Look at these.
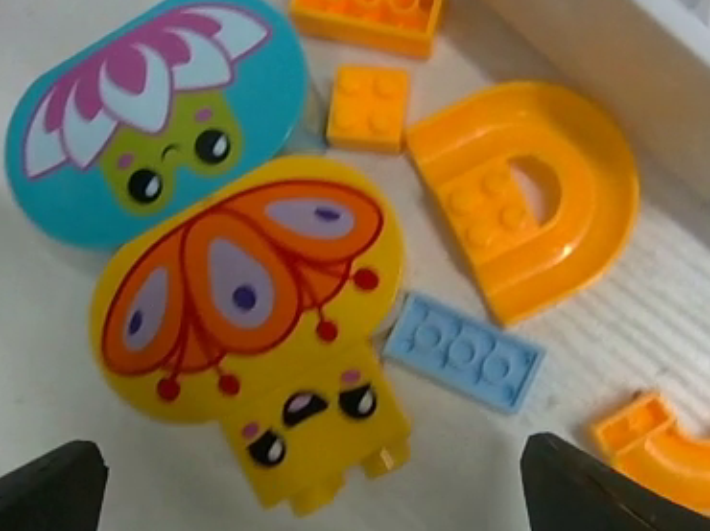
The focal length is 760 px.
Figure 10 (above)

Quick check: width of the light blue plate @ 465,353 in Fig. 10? Close to 0.016m.
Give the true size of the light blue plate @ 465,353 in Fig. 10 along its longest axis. I'd guess 0.032m.
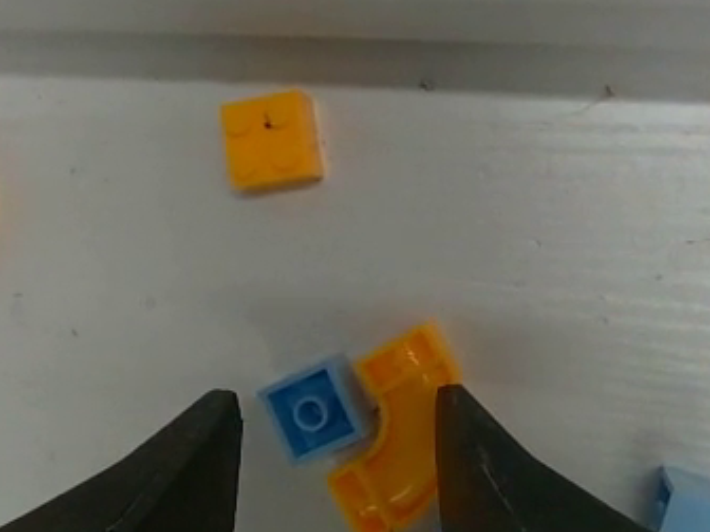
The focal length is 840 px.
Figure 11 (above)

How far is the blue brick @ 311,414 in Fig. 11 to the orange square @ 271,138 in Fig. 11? ~0.053m
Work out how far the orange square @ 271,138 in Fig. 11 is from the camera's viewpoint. The camera is 0.155m from the orange square @ 271,138 in Fig. 11.
